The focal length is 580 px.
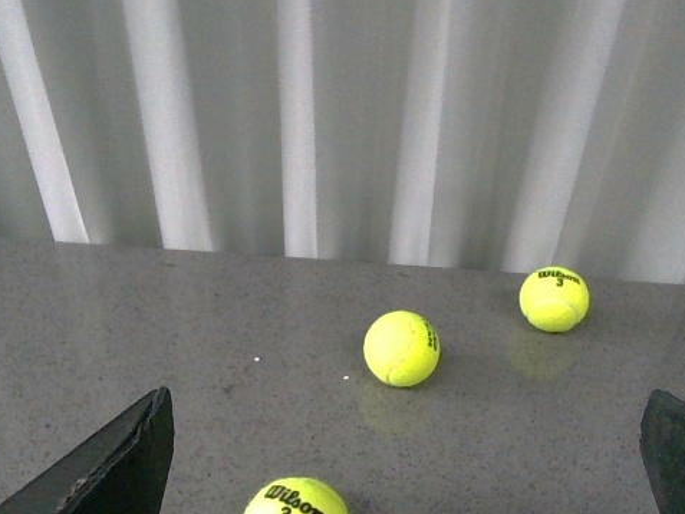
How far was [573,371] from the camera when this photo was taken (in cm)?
54.8

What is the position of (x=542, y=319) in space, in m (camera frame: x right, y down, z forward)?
(0.206, 0.065, 0.585)

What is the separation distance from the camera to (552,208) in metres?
0.671

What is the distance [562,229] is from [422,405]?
0.313 metres

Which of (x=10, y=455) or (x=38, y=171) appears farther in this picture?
(x=38, y=171)

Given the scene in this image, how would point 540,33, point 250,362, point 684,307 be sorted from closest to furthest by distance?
point 250,362
point 540,33
point 684,307

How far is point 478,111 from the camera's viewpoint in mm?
632

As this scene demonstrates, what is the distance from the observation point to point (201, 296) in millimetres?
637

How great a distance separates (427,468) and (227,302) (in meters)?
0.299

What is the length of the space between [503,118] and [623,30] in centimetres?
14.0

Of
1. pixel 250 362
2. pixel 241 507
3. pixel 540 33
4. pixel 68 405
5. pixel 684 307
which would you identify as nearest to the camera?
pixel 241 507

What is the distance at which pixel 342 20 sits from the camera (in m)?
0.594

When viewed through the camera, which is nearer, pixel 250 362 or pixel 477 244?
pixel 250 362

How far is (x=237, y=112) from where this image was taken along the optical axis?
665 mm

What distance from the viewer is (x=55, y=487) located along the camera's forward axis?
71 mm

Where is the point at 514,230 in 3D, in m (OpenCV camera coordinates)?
(0.212, -0.032, 0.704)

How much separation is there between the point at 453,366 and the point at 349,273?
202 millimetres

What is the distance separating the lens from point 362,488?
41.1 centimetres

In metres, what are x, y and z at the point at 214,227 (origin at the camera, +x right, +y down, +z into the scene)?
(-0.160, -0.036, 0.723)

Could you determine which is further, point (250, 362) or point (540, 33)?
point (540, 33)

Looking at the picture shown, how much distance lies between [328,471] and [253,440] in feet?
0.220

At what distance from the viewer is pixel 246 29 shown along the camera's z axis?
0.618 meters

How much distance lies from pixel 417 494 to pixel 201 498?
0.155 metres
